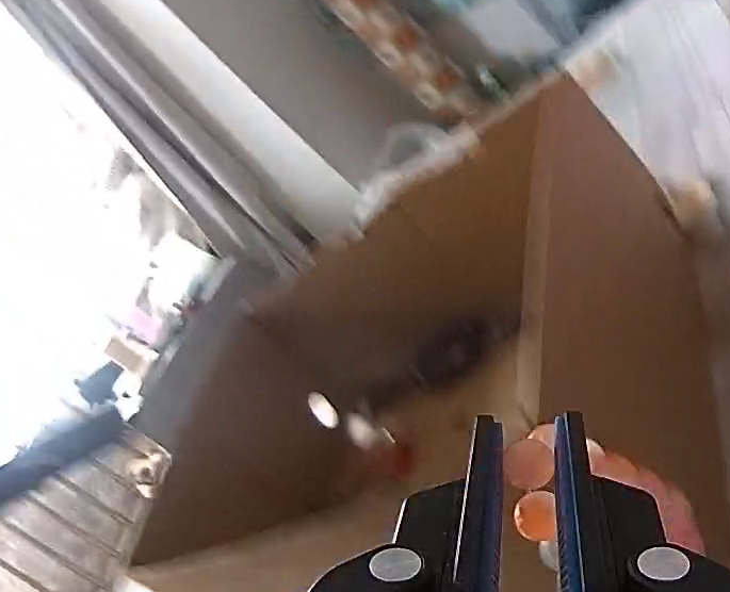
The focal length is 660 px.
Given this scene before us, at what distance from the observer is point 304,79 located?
2084 millimetres

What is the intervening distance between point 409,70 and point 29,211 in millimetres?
1716

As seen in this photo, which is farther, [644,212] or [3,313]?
[3,313]

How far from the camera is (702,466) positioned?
213 mm

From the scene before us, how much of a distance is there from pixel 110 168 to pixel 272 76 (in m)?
0.81

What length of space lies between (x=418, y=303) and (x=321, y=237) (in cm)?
185.7

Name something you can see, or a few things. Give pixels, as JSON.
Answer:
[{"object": "pink bead bracelet", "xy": [534, 513]}]

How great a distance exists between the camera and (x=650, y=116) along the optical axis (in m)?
0.45

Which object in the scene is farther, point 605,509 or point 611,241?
point 611,241

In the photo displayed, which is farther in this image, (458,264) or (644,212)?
(458,264)

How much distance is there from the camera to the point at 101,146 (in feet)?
8.26

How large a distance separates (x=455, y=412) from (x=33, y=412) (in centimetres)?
254.2

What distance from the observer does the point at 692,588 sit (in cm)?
6.8

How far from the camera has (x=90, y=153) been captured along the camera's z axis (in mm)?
2612

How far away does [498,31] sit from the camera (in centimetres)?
211.5

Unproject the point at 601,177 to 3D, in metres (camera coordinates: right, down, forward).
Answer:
(0.103, -0.053, 0.273)

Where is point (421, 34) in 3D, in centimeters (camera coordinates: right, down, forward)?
(15.8, -86.9, 207.0)

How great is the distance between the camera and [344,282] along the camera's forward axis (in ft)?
1.44
